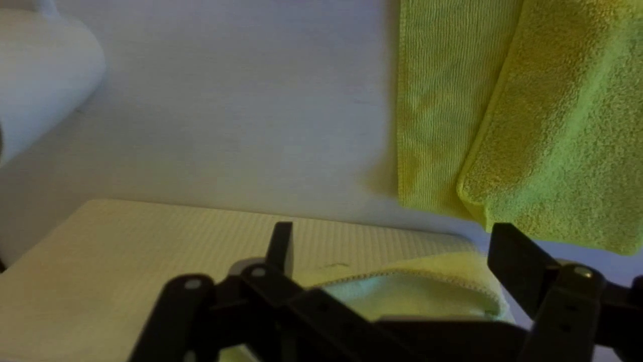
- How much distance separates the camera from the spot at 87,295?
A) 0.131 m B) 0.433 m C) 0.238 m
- C) 0.238 m
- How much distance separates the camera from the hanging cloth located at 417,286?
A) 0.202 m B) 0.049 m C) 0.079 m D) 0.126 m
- A) 0.202 m
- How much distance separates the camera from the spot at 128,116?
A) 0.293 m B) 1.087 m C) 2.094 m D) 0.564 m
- A) 0.293 m
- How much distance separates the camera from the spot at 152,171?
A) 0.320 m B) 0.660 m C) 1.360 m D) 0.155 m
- A) 0.320 m
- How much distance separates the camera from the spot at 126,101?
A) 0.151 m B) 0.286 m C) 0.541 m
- B) 0.286 m
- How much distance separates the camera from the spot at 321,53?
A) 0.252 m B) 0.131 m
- A) 0.252 m
